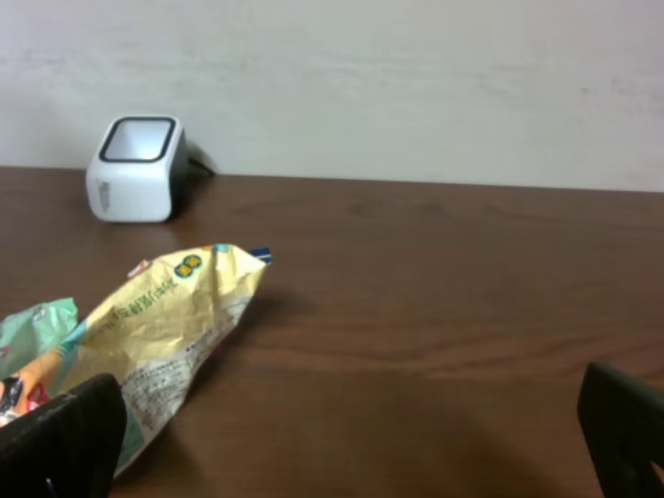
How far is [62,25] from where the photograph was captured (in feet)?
1.758

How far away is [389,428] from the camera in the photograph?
27.9cm

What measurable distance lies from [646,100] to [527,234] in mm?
244

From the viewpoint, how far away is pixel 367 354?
33.3 cm

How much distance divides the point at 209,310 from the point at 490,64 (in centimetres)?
44.2

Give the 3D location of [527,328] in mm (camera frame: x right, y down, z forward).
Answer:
(158, 64, 357)

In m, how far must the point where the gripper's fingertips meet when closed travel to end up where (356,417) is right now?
0.205

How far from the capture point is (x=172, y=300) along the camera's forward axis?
268mm

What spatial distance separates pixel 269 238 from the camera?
18.65 inches

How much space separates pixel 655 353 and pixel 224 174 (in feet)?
1.688

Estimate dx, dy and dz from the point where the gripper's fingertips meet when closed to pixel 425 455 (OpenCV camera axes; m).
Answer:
(0.053, 0.087, 0.168)

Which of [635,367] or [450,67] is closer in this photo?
[635,367]

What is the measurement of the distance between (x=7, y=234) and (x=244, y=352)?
1.067 feet

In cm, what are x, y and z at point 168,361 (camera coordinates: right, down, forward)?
(-9.7, 6.7, 26.9)

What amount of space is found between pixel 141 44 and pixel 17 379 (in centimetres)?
44.1

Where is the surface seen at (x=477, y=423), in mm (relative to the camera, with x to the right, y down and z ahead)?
(92, 111, 281)

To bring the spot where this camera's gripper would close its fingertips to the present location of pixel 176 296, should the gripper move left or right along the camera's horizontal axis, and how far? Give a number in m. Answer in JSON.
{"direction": "left", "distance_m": 0.094}

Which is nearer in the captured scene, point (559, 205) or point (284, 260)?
point (284, 260)

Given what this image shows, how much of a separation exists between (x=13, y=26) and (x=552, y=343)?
67.8 cm

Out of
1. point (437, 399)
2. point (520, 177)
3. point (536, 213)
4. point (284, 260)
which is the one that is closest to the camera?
point (437, 399)

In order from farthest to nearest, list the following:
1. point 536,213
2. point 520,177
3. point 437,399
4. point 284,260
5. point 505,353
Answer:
point 520,177 > point 536,213 > point 284,260 > point 505,353 > point 437,399

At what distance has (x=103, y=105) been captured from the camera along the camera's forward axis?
22.95 inches

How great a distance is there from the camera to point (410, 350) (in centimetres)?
33.6

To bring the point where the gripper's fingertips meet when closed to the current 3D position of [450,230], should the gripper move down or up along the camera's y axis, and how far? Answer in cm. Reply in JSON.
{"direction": "up", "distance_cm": 5.5}

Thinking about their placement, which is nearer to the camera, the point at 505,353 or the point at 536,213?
the point at 505,353

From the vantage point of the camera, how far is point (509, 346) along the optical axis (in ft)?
1.110

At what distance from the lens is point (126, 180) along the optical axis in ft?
1.536
